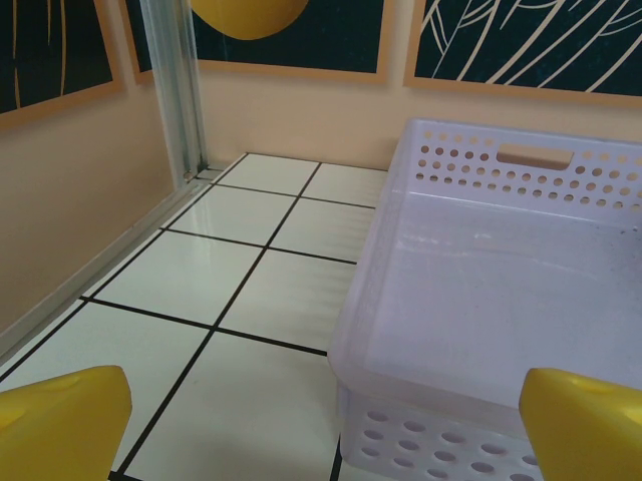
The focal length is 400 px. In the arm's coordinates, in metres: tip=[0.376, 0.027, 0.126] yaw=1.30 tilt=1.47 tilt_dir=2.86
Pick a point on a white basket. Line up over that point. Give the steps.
White basket: at (500, 270)
Going straight down, the gripper lands: below the picture
Error right in the picture ≈ 0.152 m
Error up in the picture ≈ 0.204 m
Picture right, in the arm's axes = (cos(yaw), sin(yaw)) = (cos(1.30), sin(1.30)) = (0.267, 0.964)
Picture up, in the arm's axes = (-sin(yaw), cos(yaw)) = (-0.964, 0.267)
Move = error right × picture right + error up × picture up = 0.152 × (0.267, 0.964) + 0.204 × (-0.964, 0.267) = (-0.156, 0.201) m
Target = tip + move = (0.376, 0.027) + (-0.156, 0.201) = (0.220, 0.228) m
Length of the move = √((-0.156)² + 0.201²) = 0.254 m
Lined up already (within 0.02 m)? 0.254 ≥ 0.02, so no
